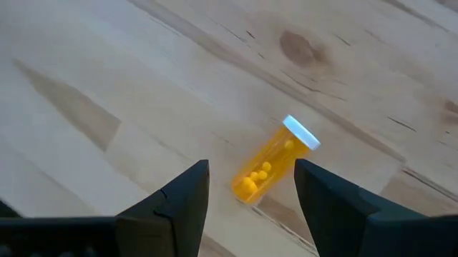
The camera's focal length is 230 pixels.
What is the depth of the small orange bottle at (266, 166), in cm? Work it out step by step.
Real size ~ 7.1 cm
Opposite edges: (236, 197), (305, 128)
Size in pixels = sqrt((305 - 236)**2 + (197 - 128)**2) = 98 px
Depth = focal length * real size / size in pixels = 230 * 7.1 / 98 = 16.7 cm
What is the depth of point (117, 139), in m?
0.189
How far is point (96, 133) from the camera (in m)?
0.192
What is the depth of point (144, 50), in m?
0.176
